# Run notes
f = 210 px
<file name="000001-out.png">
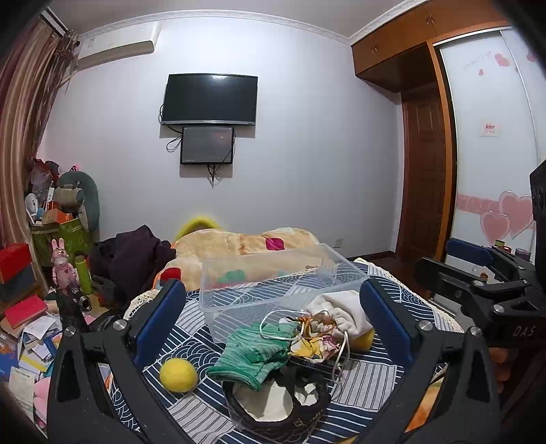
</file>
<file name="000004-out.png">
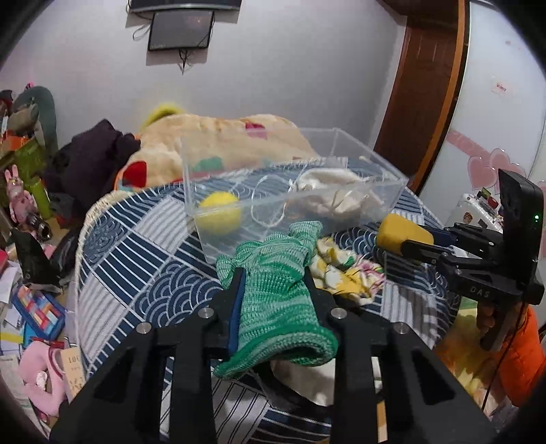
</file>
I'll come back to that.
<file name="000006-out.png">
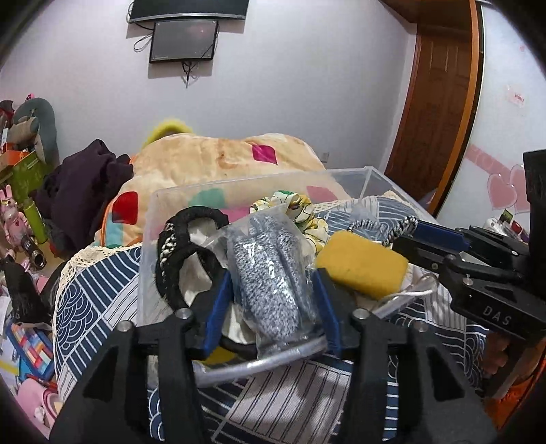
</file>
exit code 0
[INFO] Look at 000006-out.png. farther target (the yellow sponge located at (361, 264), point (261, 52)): point (261, 52)
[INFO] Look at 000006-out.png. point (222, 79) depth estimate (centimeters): 111.2
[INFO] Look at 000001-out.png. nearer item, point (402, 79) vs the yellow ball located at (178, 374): yellow ball located at (178, 374)
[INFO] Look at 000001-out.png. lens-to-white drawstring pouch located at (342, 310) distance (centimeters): 23.0
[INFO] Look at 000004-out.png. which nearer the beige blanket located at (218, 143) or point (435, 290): point (435, 290)
